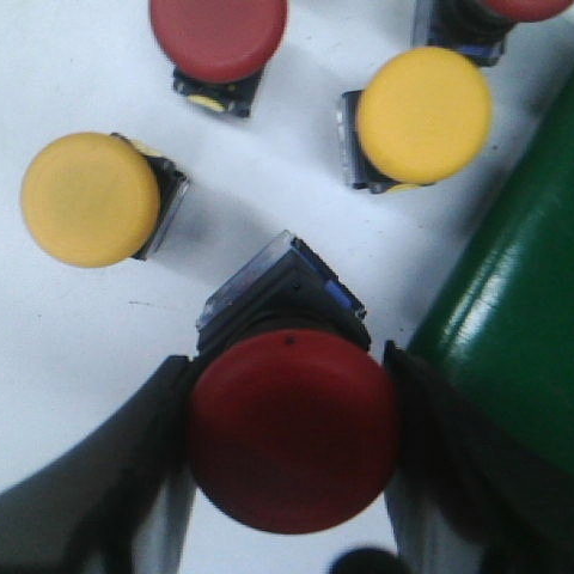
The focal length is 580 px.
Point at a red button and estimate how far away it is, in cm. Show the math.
Pixel: (217, 41)
Edges: (158, 41), (279, 41)
Size in pixels = 279 - 158 = 121 px
Real size ≈ 3.3 cm
Depth = focal length * real size / size in pixels = 580 * 3.3 / 121 = 15.8 cm
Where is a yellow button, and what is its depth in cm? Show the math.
Pixel: (90, 188)
Edges: (22, 199), (159, 199)
Size in pixels = 159 - 22 = 137 px
Real size ≈ 3.7 cm
Depth = focal length * real size / size in pixels = 580 * 3.7 / 137 = 15.7 cm
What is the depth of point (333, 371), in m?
0.103
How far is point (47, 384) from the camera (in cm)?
24.5
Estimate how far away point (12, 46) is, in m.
0.230
